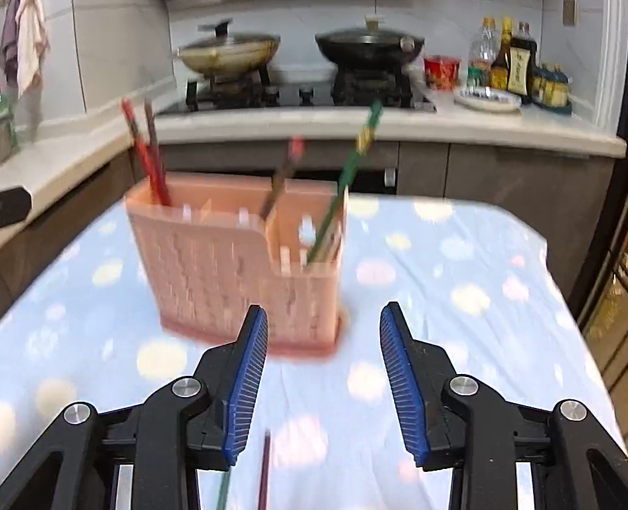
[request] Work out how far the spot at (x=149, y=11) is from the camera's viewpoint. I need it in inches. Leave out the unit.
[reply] 40.4
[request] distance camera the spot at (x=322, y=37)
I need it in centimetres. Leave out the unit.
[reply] 94.4
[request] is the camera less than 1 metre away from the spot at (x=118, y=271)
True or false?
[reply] true
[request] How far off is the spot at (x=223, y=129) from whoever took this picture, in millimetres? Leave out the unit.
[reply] 821
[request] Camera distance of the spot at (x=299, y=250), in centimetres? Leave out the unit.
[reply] 34.6
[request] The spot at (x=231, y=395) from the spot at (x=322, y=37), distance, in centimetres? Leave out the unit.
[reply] 108.3
